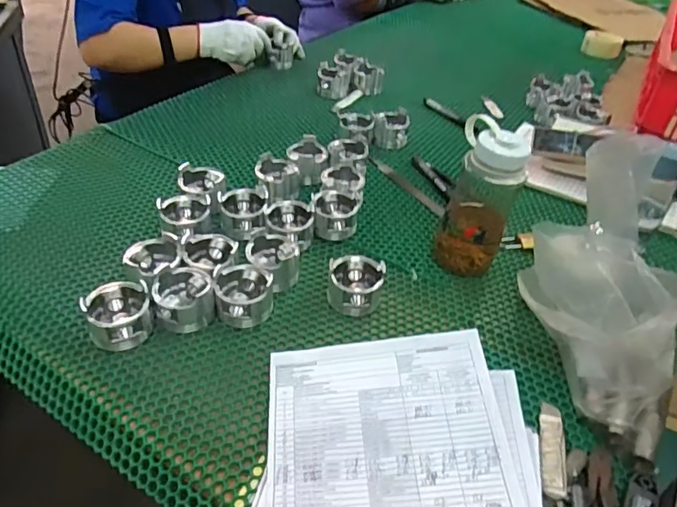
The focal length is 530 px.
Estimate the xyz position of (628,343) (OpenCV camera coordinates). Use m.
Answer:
(0.238, 0.073, 0.431)

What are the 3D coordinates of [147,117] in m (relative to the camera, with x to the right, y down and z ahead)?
(-0.340, -0.242, 0.937)

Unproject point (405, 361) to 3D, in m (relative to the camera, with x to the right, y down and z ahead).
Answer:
(0.067, 0.106, 0.520)

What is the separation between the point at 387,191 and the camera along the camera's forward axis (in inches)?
32.28

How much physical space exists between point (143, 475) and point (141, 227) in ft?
1.155

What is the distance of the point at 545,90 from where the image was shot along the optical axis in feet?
3.566

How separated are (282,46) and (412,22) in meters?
0.629

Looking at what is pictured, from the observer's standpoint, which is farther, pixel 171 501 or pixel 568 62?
pixel 568 62

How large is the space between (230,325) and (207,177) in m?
0.259

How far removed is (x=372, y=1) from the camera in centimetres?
162.1

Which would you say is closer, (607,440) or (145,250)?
(607,440)

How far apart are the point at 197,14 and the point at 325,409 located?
0.968 m

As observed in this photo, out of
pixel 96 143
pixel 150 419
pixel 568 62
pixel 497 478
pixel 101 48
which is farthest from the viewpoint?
pixel 568 62

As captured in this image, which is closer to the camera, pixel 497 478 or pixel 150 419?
pixel 497 478

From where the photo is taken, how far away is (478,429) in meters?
0.470

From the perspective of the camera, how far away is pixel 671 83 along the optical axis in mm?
928

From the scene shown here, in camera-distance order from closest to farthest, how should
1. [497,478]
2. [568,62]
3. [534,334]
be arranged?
[497,478], [534,334], [568,62]

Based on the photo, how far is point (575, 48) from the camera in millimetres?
1472

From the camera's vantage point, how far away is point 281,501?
1.431ft

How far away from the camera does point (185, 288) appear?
1.977 feet

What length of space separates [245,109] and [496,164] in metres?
0.563

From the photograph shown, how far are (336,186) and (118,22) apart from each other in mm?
569

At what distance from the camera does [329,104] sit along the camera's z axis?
3.394ft
